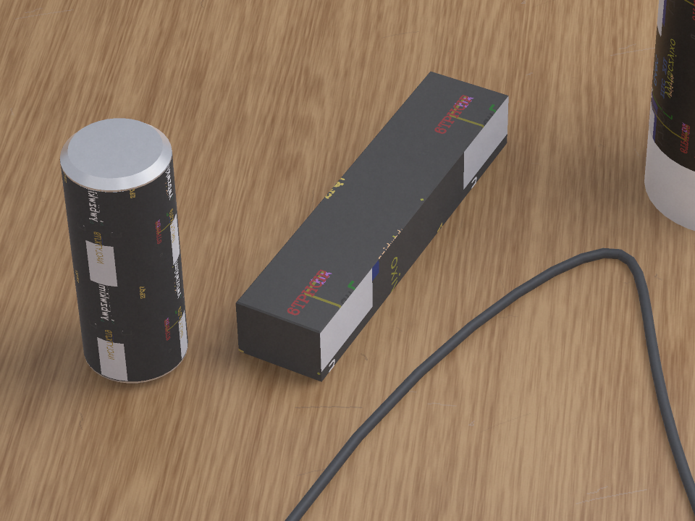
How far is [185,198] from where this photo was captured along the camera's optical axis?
1342mm

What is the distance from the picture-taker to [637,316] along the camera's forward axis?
1266 mm

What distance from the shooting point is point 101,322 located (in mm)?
1207

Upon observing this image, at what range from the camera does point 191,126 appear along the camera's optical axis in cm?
138.9

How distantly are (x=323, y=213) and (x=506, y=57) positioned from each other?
20.9cm

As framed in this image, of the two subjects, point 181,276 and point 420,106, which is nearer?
point 181,276

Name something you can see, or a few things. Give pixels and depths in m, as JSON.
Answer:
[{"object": "can", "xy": [125, 249], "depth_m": 1.171}]

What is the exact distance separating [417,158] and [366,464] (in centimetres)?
19.5

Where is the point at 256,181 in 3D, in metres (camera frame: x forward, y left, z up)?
(1.352, 0.050, 0.043)

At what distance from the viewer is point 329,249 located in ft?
4.122

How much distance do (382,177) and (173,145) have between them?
0.464 ft

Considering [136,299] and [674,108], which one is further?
[674,108]

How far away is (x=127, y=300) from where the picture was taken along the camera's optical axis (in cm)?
119.3

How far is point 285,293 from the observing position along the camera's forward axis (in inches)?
48.51

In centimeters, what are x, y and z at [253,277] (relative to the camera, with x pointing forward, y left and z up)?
(129.4, 4.9, -0.9)

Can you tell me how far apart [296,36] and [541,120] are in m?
0.162

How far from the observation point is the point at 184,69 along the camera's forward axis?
4.687ft
